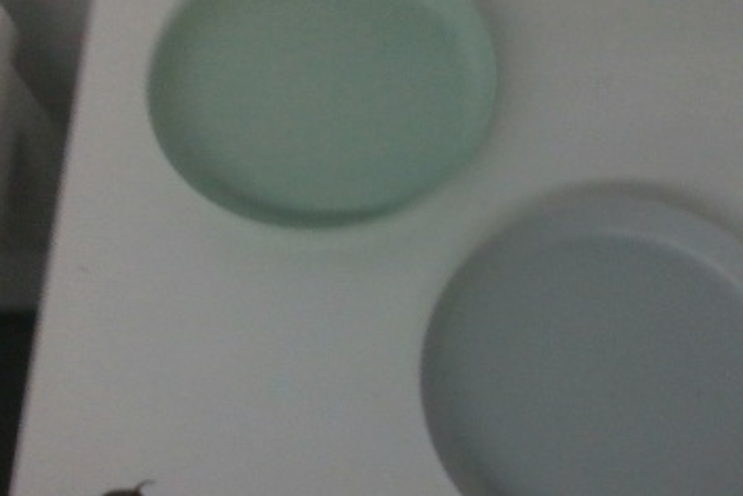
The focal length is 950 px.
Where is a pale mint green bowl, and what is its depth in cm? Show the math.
Pixel: (324, 66)
Endpoints: (148, 82), (494, 82)
Size in pixels = 494 - 148 = 346 px
Actual size: about 18.6 cm
Distance from the camera = focal length * actual size / size in pixels = 950 * 18.6 / 346 = 51.1 cm
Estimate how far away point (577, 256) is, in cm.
48.2
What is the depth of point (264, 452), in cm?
45.2
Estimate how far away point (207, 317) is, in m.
0.478
